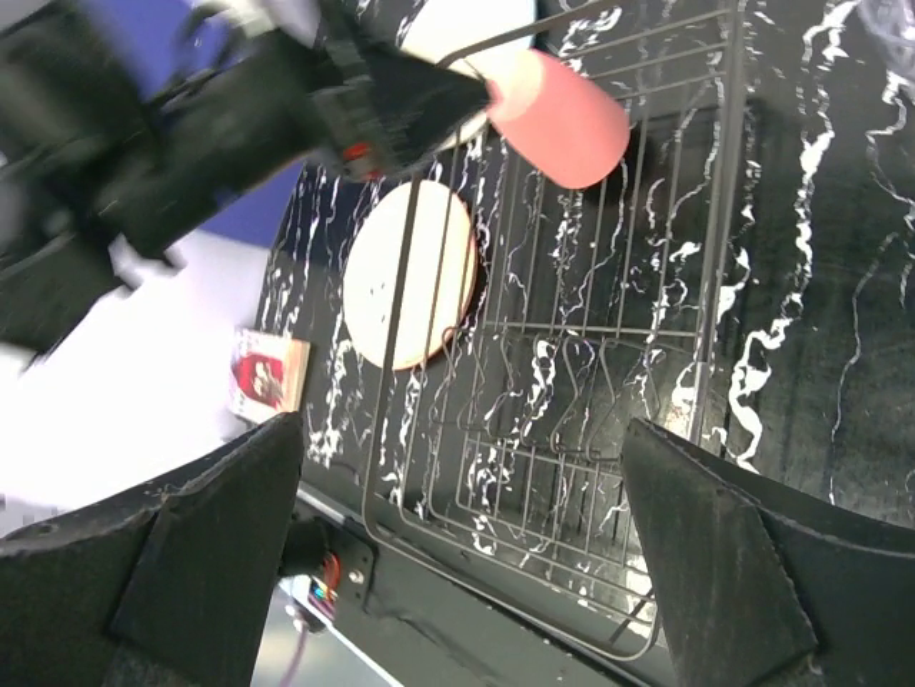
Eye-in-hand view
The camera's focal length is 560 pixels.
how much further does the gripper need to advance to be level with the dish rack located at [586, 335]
Around 23.2 cm forward.

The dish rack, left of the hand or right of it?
Right, as far as I can tell.

